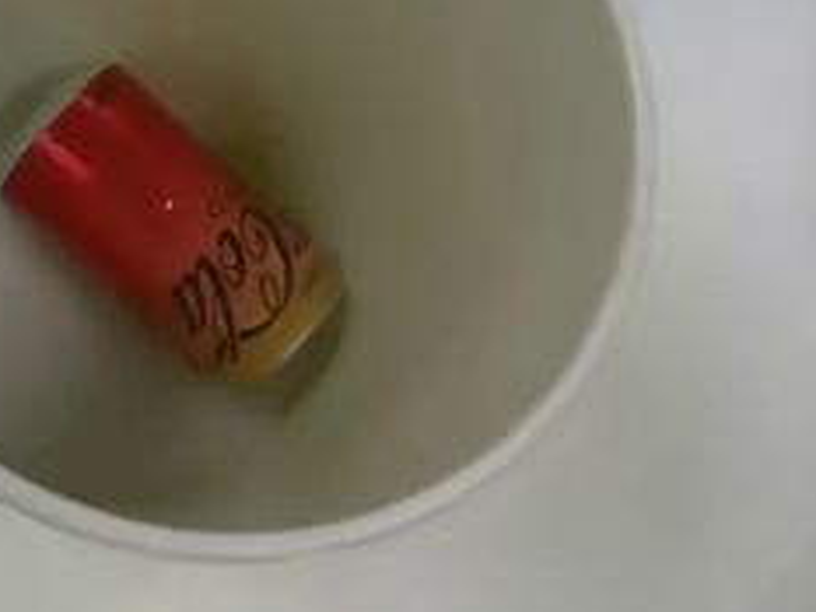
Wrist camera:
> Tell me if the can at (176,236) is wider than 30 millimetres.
Yes
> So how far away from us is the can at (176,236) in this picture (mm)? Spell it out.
Four hundred sixty-eight millimetres
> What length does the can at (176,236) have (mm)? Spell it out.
One hundred eighteen millimetres
